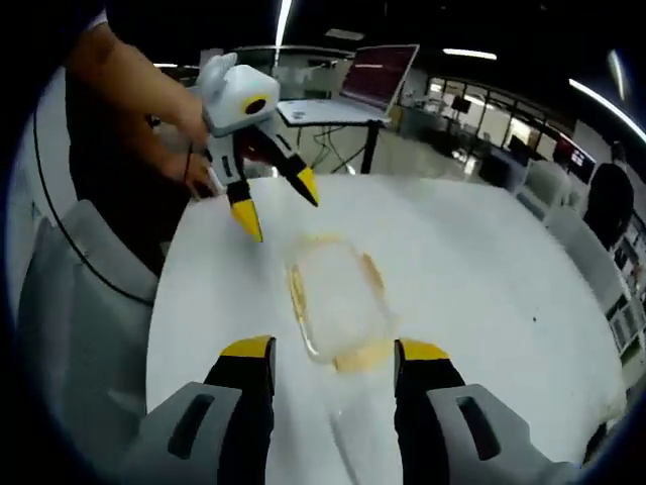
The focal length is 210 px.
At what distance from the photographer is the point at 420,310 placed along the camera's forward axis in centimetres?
25.5

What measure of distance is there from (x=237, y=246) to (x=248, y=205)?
0.123m

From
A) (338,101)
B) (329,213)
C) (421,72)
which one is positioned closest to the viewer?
(329,213)

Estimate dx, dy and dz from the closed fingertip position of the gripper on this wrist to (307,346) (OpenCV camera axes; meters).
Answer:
(-0.037, 0.050, 0.081)

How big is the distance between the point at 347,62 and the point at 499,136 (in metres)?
4.357

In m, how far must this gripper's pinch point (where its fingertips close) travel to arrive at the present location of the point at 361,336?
0.108

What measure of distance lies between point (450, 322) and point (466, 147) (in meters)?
5.100

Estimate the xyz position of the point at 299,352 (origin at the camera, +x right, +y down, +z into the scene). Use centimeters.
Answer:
(-3.3, 11.1, 20.3)

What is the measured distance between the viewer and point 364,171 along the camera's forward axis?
0.782 m

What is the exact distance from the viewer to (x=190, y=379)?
0.155m

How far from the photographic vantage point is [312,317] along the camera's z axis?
0.772 feet

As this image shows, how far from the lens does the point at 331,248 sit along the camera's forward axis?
32.2 centimetres

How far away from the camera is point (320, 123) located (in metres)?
0.431

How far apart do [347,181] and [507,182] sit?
14.195 feet

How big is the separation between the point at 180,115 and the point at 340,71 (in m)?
6.329

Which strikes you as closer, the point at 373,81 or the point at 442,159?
the point at 373,81

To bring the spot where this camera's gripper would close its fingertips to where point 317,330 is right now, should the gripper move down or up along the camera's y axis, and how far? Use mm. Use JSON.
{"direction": "down", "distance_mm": 38}

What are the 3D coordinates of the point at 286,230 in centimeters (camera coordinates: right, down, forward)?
(-7.3, -2.5, 34.0)

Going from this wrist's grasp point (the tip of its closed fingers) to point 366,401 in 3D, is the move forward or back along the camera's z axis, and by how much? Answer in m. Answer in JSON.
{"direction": "forward", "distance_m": 0.041}

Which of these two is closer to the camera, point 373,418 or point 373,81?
point 373,418

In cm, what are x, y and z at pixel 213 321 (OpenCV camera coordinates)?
(-13.7, 8.8, 21.1)

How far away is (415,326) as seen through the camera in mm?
237

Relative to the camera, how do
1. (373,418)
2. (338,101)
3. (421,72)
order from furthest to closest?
1. (421,72)
2. (338,101)
3. (373,418)

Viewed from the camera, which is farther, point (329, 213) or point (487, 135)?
point (487, 135)

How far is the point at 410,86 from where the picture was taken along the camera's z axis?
411.2 cm

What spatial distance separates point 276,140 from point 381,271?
22.1 centimetres

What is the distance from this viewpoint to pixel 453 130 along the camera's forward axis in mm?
3800
